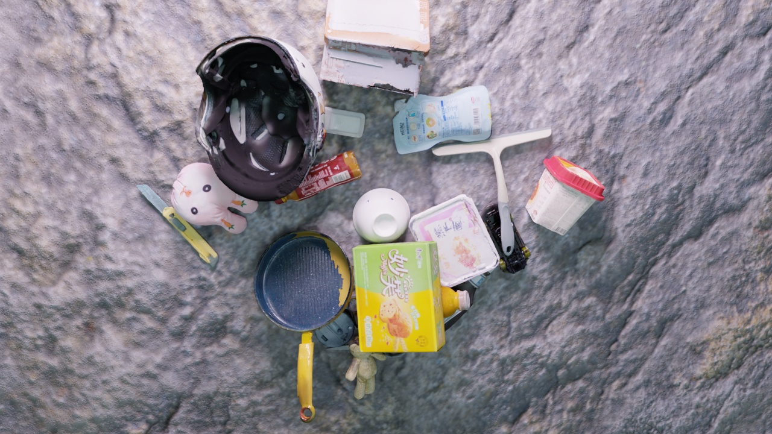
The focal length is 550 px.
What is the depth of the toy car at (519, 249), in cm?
115.2
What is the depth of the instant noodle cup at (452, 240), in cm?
112.5
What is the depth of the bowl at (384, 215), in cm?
110.2
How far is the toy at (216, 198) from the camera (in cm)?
106.3
